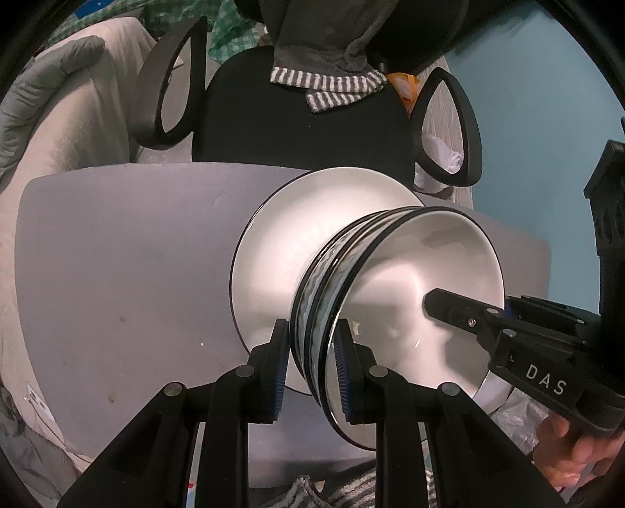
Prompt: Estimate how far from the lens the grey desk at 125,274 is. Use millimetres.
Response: 162 mm

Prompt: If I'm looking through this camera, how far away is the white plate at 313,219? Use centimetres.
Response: 16.2 cm

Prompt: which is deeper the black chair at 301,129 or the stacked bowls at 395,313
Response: The black chair

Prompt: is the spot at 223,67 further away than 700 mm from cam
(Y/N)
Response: N

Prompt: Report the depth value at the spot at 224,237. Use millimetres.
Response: 184 mm

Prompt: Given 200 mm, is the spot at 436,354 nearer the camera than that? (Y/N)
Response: Y

